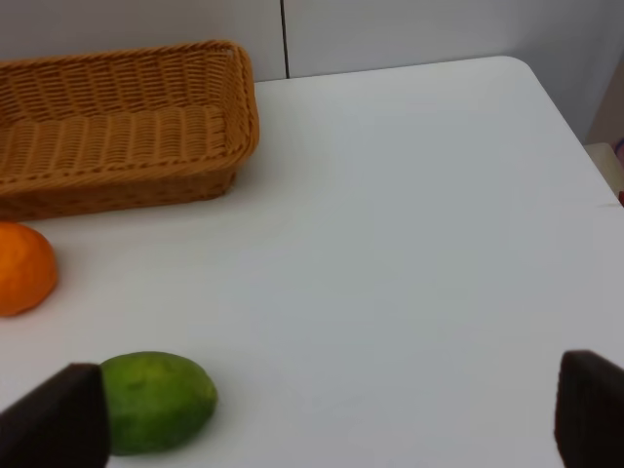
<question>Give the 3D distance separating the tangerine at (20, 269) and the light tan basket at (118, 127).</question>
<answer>About 0.213 m, straight-line.</answer>
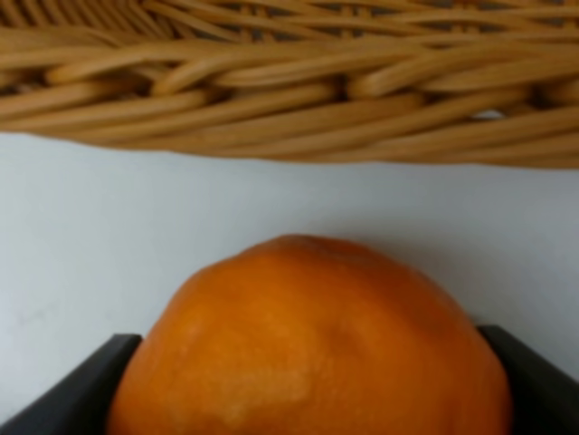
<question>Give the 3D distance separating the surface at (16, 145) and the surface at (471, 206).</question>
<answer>About 0.135 m, straight-line.</answer>
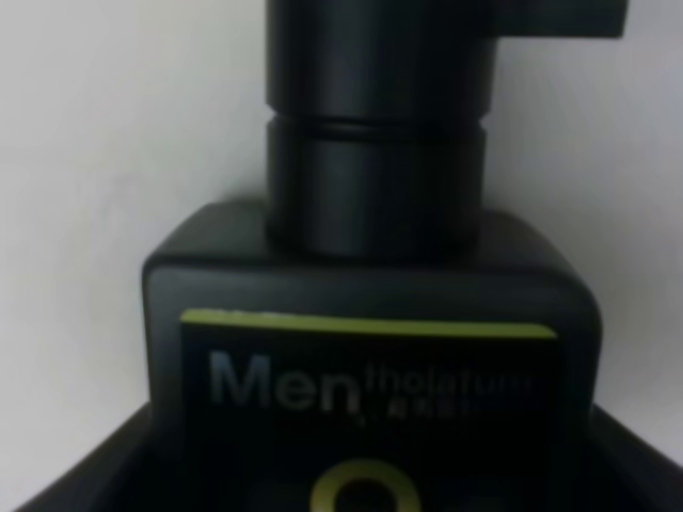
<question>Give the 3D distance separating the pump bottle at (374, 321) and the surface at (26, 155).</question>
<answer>About 0.083 m, straight-line.</answer>
